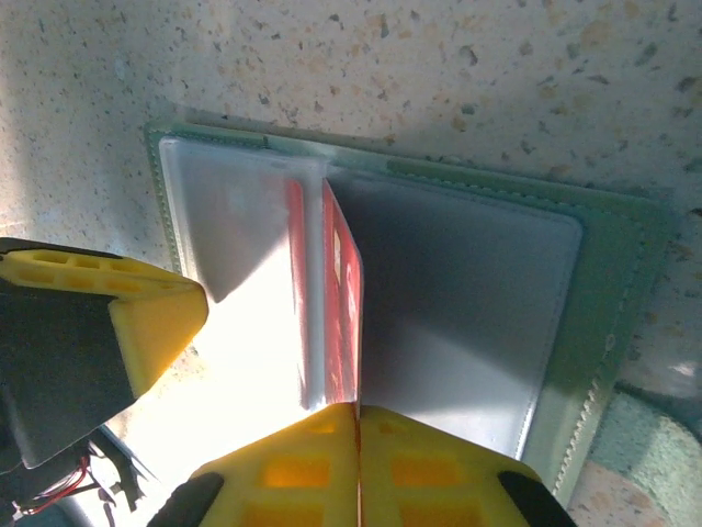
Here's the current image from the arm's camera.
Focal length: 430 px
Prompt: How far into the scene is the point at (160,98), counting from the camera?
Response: Depth: 15.7 cm.

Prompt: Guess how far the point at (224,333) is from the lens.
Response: The point at (224,333) sits about 18.5 cm away.

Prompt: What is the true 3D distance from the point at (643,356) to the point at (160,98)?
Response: ~16.9 cm

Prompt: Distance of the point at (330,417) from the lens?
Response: Close to 8.3 cm.

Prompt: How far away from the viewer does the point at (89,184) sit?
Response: It's roughly 22.0 cm from the lens.

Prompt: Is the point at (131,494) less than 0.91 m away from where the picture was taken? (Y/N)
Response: Y

